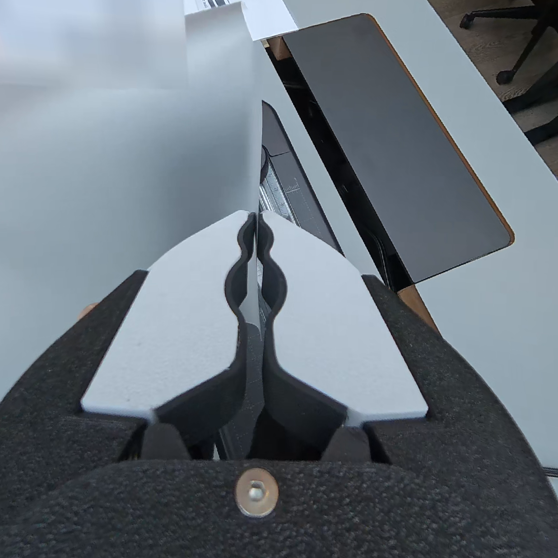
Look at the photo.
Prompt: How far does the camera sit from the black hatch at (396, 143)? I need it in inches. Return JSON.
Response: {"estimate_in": 12.0}

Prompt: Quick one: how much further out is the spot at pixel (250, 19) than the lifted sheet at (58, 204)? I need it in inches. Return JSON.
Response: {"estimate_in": 5.6}

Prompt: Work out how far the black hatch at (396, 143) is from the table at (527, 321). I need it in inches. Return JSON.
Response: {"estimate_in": 6.6}

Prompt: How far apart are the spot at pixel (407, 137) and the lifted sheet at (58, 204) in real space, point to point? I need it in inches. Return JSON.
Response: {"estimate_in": 10.7}

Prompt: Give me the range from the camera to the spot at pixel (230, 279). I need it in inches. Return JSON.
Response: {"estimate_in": 3.7}

